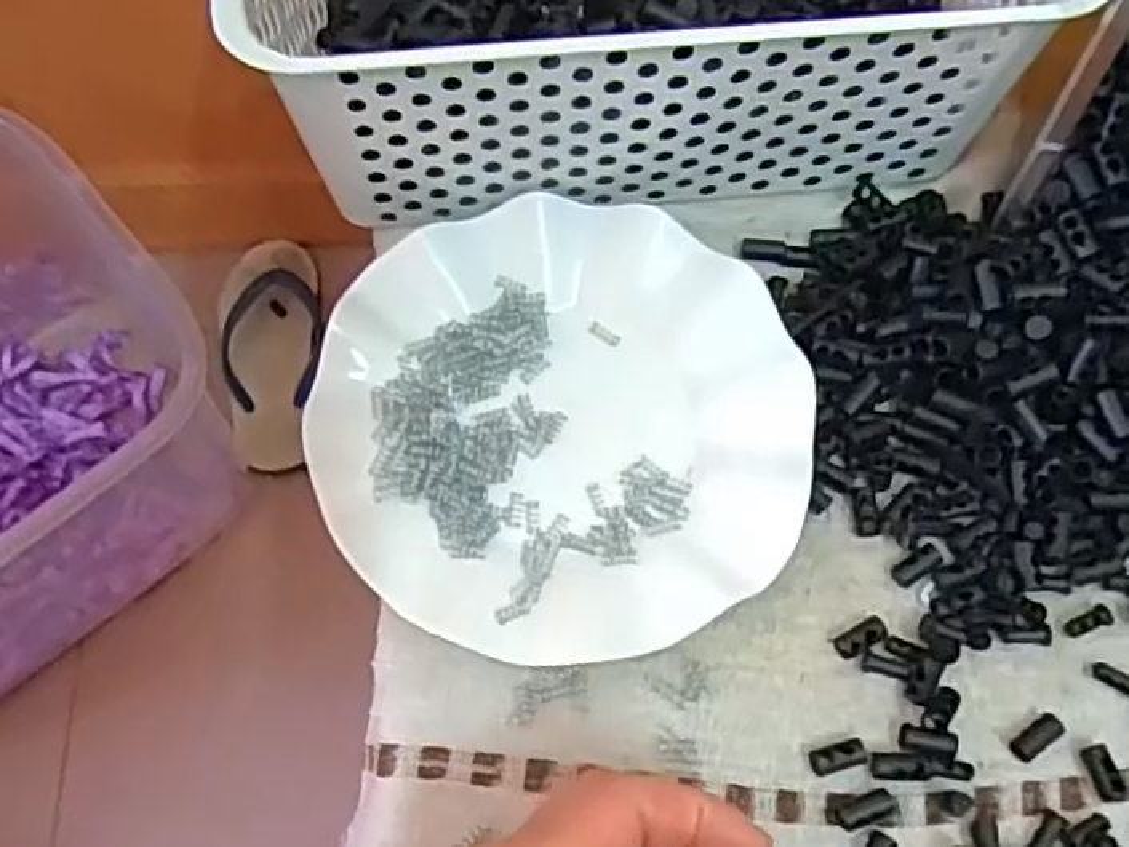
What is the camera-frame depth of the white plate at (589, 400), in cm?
38.2
